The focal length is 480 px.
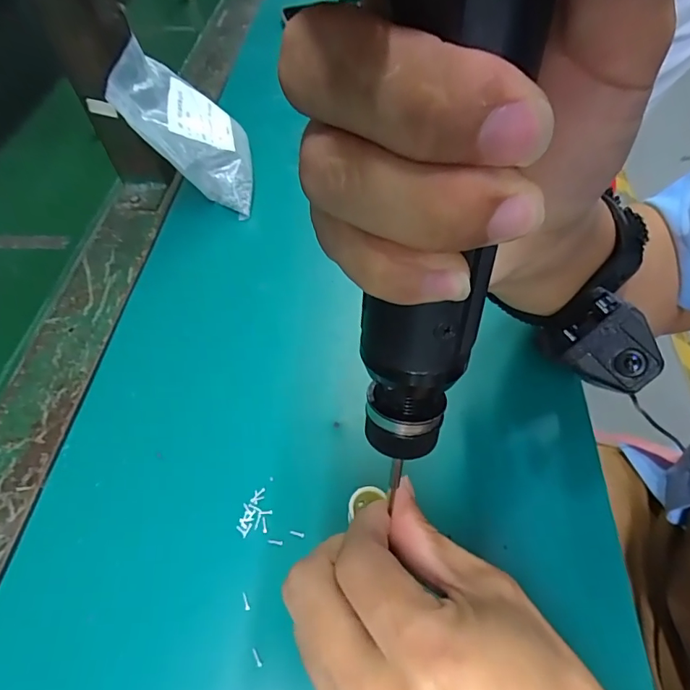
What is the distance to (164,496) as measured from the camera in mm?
267

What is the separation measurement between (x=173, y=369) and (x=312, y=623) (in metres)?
0.21

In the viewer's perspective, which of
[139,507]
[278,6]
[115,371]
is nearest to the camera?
[139,507]

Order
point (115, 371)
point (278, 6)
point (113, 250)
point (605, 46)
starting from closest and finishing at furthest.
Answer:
point (605, 46) < point (115, 371) < point (113, 250) < point (278, 6)

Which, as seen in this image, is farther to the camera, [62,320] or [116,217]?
[116,217]

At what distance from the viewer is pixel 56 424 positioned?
287mm

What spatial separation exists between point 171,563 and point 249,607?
0.05 meters

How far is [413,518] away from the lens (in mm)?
182

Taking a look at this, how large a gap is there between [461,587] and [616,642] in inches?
4.26

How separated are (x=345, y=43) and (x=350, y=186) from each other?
25 millimetres

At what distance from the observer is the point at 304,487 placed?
26.5cm

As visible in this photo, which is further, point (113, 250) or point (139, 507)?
point (113, 250)

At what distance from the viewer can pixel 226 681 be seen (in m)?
0.21

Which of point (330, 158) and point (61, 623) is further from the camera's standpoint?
point (61, 623)

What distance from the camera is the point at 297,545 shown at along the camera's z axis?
247mm

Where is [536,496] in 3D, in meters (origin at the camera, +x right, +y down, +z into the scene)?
(0.102, 0.081, 0.258)

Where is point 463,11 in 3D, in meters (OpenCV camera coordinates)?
(0.021, -0.060, 0.087)

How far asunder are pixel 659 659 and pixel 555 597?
0.694 ft

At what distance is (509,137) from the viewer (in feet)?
0.29

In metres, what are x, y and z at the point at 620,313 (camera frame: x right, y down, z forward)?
(0.107, -0.012, 0.188)

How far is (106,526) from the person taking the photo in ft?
0.84

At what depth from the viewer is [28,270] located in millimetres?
380

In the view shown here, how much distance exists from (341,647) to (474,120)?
0.464 ft
